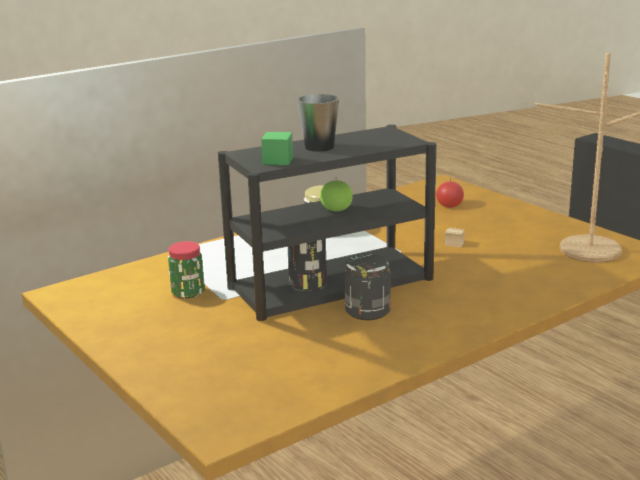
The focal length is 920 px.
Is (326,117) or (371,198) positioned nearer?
(326,117)

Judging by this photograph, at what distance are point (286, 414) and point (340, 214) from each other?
0.49 m

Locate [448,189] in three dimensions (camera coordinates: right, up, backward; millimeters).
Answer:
(305, 120, -2184)

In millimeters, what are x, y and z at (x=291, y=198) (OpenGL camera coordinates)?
(-81, 117, -2604)

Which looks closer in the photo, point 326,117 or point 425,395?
point 326,117

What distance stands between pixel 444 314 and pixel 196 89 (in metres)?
0.97

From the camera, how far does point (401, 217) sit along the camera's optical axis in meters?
1.76

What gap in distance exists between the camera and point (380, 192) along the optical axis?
187.9 centimetres

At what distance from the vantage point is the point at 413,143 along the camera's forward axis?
1736 millimetres

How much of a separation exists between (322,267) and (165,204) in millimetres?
747

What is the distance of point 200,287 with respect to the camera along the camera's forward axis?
1787 millimetres

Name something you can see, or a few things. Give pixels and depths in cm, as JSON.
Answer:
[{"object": "jar", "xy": [367, 287], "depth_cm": 164.9}, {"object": "cup", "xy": [318, 120], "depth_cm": 167.2}]

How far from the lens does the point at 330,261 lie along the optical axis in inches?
74.35

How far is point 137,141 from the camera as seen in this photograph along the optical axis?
7.422 ft

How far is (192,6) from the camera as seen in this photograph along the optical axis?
5.14 metres

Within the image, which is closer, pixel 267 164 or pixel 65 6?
pixel 267 164

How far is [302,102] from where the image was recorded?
166.8 cm

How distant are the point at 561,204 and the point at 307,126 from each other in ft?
10.04
